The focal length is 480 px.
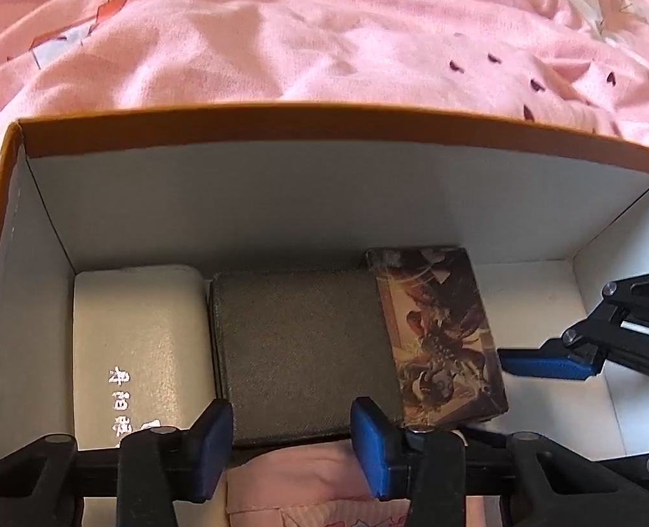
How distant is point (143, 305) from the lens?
186 mm

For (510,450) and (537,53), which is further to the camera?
(537,53)

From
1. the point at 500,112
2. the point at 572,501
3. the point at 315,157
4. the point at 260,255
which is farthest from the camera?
the point at 500,112

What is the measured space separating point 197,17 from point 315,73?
0.281 feet

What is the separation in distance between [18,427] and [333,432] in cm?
11.4

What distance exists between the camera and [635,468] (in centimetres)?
12.4

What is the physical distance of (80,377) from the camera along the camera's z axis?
0.535 feet

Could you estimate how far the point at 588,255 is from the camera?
0.273 metres

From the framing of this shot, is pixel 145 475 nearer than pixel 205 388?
Yes

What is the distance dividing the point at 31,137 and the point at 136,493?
10.8cm

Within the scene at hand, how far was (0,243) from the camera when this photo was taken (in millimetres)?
106

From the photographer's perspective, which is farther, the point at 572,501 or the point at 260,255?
the point at 260,255

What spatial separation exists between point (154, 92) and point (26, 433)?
191 millimetres

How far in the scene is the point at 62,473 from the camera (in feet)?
0.236

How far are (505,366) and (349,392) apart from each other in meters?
0.089

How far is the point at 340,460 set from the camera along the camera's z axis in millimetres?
149

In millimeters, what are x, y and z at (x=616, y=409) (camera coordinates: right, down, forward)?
(182, 86, 247)

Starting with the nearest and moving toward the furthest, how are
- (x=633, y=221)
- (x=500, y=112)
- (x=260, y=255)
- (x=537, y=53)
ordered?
(x=260, y=255)
(x=633, y=221)
(x=500, y=112)
(x=537, y=53)

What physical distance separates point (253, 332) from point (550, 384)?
0.563 feet

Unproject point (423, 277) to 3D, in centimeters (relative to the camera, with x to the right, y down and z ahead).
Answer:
(4.8, 0.7, 23.1)

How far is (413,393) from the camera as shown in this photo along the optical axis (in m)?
0.201

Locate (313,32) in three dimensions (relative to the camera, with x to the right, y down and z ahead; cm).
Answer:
(-0.6, -16.6, 31.7)

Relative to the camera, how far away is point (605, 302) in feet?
0.599
